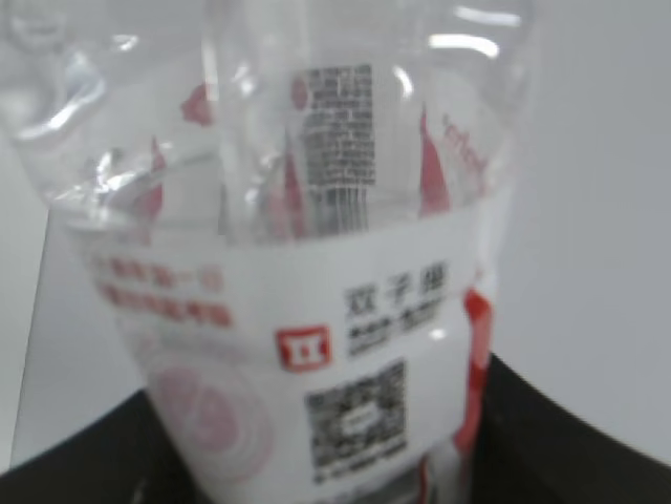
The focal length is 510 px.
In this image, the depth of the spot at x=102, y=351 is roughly 0.34 metres.
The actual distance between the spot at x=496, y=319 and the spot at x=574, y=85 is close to 0.18 metres.
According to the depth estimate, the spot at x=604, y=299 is 0.32 metres from the camera.
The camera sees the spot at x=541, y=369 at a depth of 0.31 metres.
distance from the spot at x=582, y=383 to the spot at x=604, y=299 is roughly 0.05 metres
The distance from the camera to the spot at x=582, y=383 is 0.30 metres.
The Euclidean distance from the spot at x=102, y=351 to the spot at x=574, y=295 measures 0.30 metres.
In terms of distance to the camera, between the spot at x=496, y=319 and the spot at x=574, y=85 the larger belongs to the spot at x=574, y=85.
